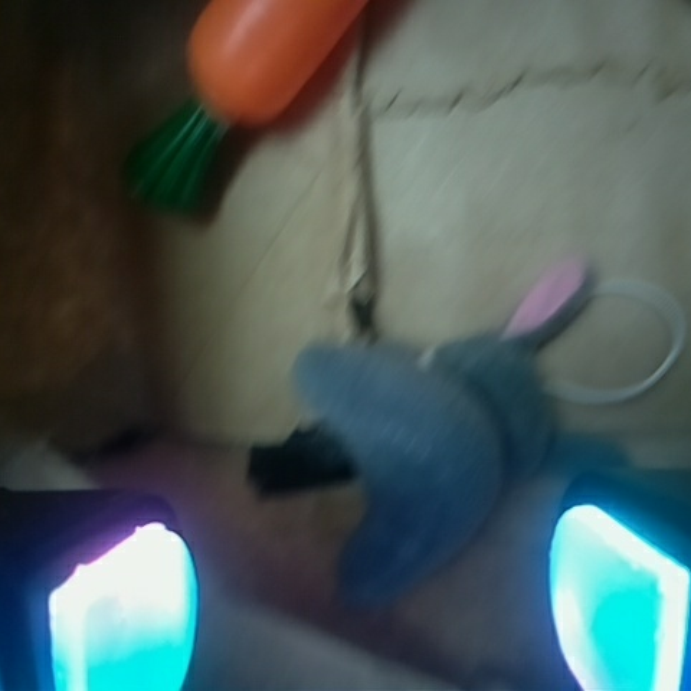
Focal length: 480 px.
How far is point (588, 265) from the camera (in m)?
0.131
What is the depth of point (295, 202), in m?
0.152
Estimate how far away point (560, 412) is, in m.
0.139
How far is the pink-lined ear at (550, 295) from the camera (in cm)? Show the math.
Actual size ≈ 2.8 cm
Edge pixels: (503, 329), (587, 269)
Apparent size = √((587 − 503)² + (329 − 269)²) = 103 px
Depth = focal length × actual size ÷ apparent size = 480 × 2.8 ÷ 103 = 13.0 cm
